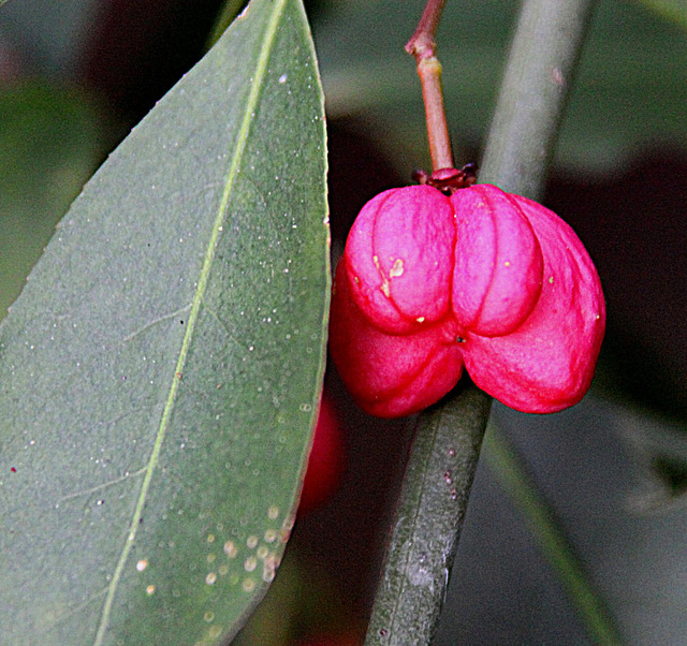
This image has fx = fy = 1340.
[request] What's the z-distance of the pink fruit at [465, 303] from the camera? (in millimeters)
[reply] 63 mm
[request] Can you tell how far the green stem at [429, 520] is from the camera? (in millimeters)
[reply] 63 mm
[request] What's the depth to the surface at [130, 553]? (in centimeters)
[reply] 5.9 cm
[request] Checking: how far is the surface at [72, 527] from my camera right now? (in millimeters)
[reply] 61 mm
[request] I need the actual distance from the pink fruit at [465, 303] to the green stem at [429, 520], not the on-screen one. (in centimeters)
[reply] 1.0 cm
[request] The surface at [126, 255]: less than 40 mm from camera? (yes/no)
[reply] no
